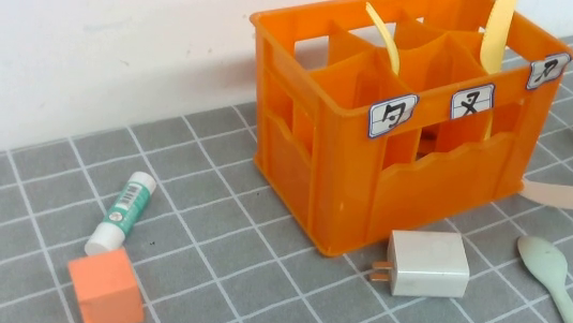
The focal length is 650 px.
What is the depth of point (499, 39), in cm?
49.8
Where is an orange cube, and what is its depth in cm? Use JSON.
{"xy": [105, 285], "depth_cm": 41.3}
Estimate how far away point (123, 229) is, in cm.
48.1
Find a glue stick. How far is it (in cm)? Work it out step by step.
Position in the image: (110, 233)
Endpoints: (109, 209), (133, 224)
Apparent size = √((133 − 109)² + (224 − 209)²) = 28 px
Real size ≈ 2.1 cm
Distance from the camera = focal length × real size / apparent size = 650 × 2.1 / 28 = 48.8 cm
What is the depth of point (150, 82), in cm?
58.0
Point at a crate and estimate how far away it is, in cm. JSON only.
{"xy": [370, 151], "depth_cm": 44.3}
